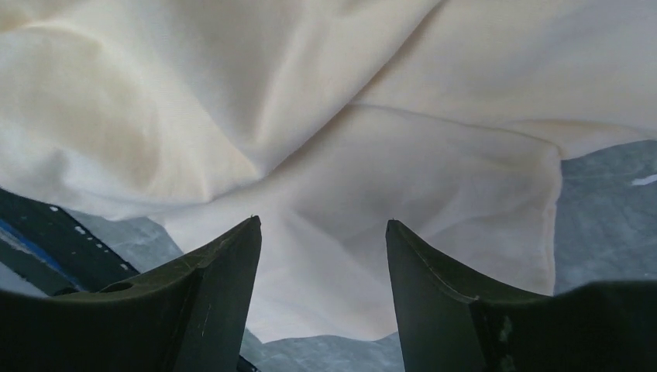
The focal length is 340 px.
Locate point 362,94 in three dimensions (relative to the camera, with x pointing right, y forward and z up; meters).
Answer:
(0.010, 0.125, 0.033)

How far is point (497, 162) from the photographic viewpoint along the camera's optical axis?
0.438 ft

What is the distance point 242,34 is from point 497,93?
0.297 feet

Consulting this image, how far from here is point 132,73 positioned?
14.4cm

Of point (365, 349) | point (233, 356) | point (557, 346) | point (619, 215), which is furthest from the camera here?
point (365, 349)

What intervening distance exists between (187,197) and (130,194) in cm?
2.9

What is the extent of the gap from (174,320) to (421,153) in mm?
101

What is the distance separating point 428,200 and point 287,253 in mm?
83

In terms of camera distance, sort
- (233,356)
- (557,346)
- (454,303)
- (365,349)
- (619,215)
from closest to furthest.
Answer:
(557,346) → (454,303) → (233,356) → (619,215) → (365,349)

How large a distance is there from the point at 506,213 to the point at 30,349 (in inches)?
6.05

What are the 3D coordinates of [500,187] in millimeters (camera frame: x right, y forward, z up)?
(69, 140, -1)

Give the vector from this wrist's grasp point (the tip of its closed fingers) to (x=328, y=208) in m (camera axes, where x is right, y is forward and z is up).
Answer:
(0.003, 0.014, 0.007)

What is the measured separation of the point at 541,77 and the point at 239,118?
4.34 inches

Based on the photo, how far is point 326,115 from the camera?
130 mm

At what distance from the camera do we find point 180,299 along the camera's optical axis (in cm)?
7.2

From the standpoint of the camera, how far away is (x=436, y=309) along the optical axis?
7.3 centimetres

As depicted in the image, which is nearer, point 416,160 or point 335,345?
point 416,160

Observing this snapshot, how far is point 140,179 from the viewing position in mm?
156

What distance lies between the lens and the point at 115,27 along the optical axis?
13.4cm

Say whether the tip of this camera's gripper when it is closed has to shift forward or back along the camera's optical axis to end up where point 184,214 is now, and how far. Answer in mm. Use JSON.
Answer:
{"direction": "forward", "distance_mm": 40}

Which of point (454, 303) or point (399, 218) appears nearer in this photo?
point (454, 303)

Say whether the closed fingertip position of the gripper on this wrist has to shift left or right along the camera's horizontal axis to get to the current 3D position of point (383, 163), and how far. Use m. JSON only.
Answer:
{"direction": "right", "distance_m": 0.026}

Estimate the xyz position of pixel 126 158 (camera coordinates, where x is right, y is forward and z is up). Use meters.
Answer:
(-0.096, 0.154, 0.012)

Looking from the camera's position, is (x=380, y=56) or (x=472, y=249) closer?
(x=380, y=56)

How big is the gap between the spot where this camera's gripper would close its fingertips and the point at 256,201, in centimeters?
4.2

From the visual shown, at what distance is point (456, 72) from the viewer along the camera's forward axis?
111 mm

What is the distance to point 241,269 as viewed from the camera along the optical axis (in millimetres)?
117
